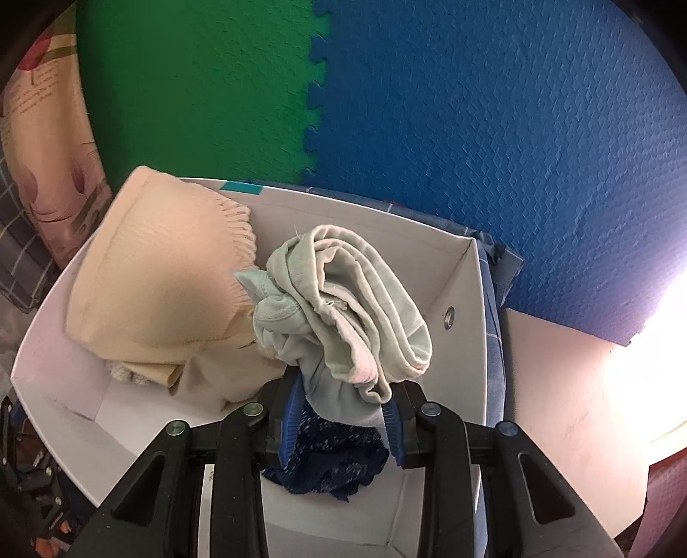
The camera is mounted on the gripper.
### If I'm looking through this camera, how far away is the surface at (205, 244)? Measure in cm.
15.6 cm

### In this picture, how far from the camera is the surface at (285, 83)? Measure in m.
0.290 m

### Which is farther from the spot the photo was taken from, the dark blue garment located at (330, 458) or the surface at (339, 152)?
The surface at (339, 152)

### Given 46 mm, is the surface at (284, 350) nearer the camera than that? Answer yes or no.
No

